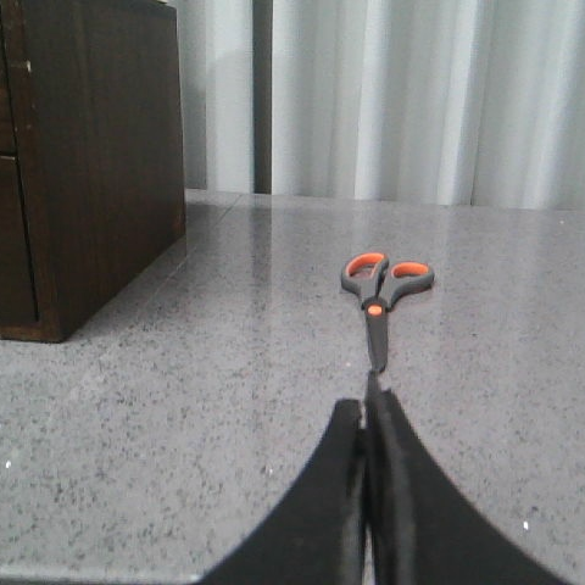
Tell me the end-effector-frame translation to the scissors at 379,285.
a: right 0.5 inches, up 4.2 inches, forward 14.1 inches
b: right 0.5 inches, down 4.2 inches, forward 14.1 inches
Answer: b
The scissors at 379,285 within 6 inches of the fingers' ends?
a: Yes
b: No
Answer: b
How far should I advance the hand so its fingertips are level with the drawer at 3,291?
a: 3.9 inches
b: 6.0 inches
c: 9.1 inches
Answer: c
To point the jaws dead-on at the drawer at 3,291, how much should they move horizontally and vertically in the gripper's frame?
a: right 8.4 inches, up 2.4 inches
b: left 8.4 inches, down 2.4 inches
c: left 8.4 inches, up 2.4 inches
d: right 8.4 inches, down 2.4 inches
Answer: b
